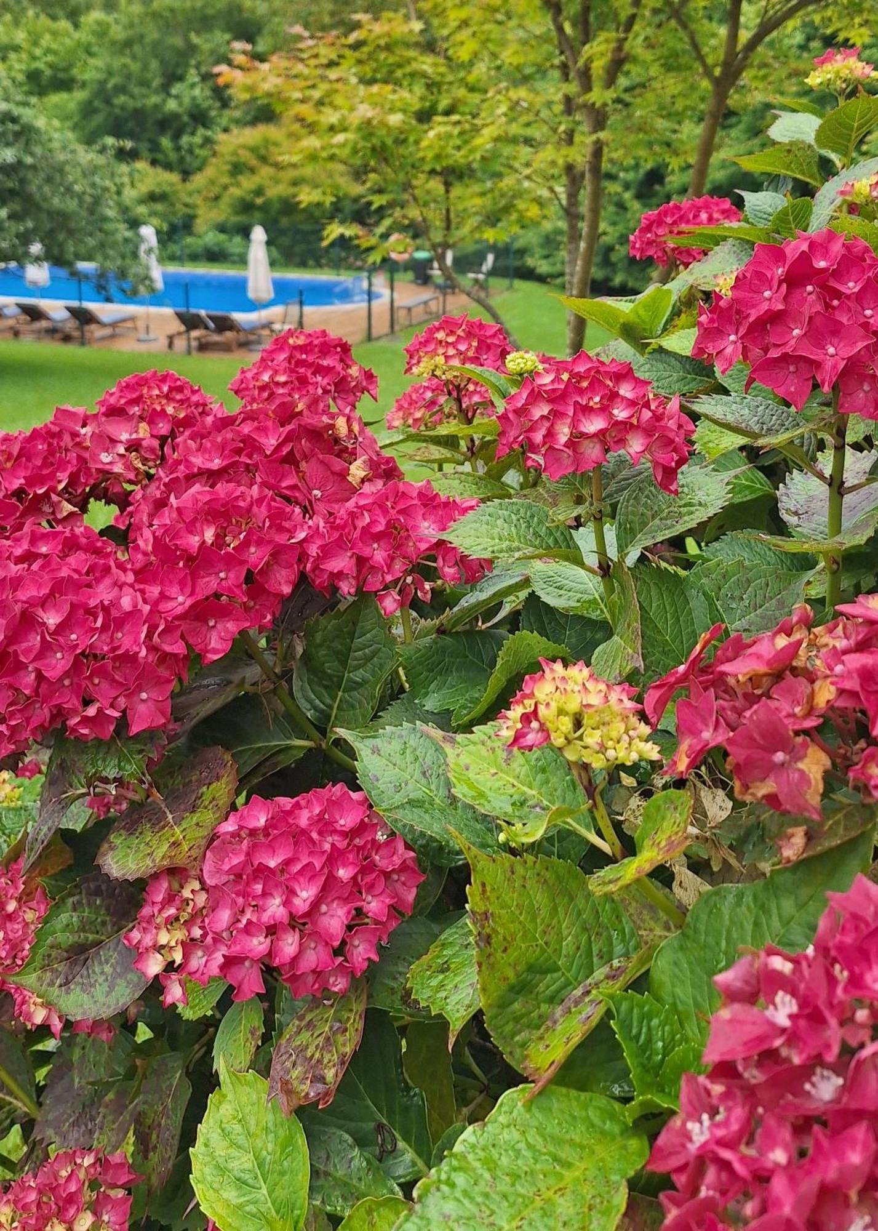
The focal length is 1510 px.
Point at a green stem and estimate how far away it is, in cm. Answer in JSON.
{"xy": [835, 508], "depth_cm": 91.7}
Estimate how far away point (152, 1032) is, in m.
1.01
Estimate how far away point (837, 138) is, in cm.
107.5
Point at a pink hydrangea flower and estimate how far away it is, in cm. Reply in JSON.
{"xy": [280, 898], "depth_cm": 87.3}
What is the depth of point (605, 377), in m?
0.92
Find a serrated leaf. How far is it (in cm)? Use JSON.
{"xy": [544, 956], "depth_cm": 80.9}
